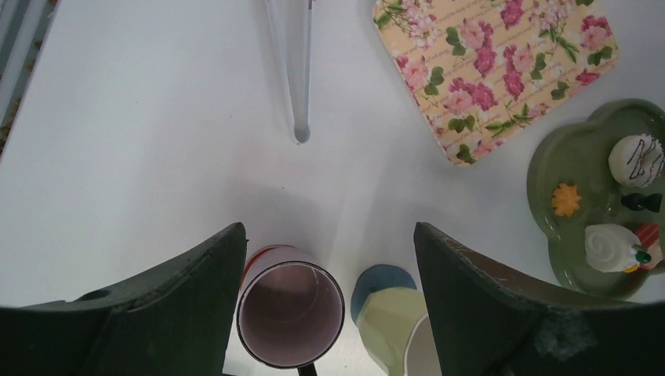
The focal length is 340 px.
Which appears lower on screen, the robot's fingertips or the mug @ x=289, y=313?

In the photo, the mug @ x=289, y=313 appears lower than the robot's fingertips.

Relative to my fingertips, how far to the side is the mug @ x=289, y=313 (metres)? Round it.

Roughly 0.04 metres to the left.

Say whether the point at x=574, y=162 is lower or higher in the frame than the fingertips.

In the frame, the point at x=574, y=162 appears higher than the fingertips.

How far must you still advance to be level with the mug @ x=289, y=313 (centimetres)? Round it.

Still 4 centimetres.

